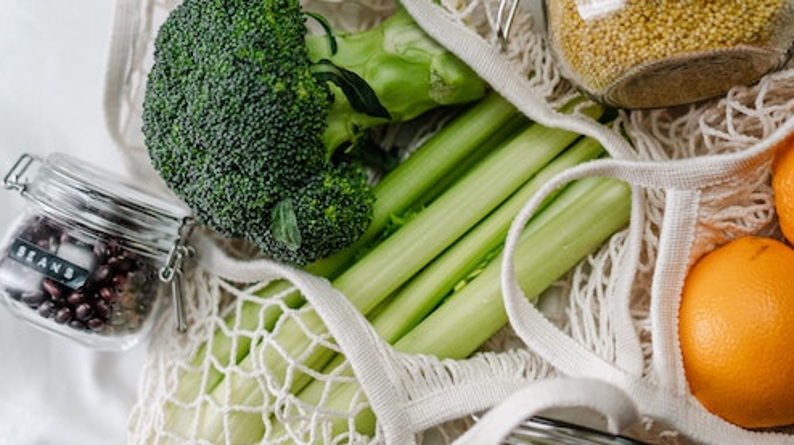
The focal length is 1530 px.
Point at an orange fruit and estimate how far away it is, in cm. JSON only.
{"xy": [759, 333], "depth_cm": 60.8}
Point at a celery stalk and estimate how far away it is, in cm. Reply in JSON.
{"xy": [449, 217], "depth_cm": 67.2}
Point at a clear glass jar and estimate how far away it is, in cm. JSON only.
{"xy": [87, 253], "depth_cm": 65.7}
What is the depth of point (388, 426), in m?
0.637
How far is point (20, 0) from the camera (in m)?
0.720
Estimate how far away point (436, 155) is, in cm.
68.2
